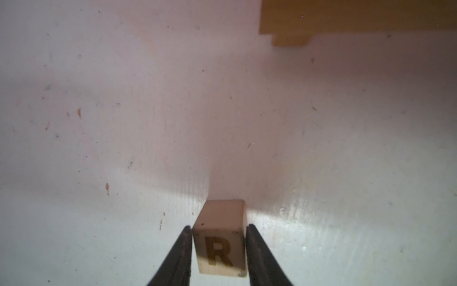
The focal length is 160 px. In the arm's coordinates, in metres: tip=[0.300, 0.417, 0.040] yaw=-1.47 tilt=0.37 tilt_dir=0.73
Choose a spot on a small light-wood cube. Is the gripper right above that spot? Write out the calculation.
Small light-wood cube: pixel (219, 227)
Where the gripper would land: (222, 234)
Gap right in the image ≈ 0.001 m
Gap up in the image ≈ 0.012 m
Image right, in the arm's axes = (cos(yaw), sin(yaw)) = (cos(-1.47), sin(-1.47)) = (0.101, -0.995)
Image up, in the arm's axes = (-sin(yaw), cos(yaw)) = (0.995, 0.101)
Move = gap right * image right + gap up * image up = 0.001 * (0.101, -0.995) + 0.012 * (0.995, 0.101) = (0.012, 0.000) m
New position = tip + move = (0.300, 0.417) + (0.012, 0.000) = (0.312, 0.417) m
Distance to move = sqrt(0.012^2 + 0.000^2) = 0.012 m
Lined up (within 0.02 m)? 0.012 < 0.02, so yes
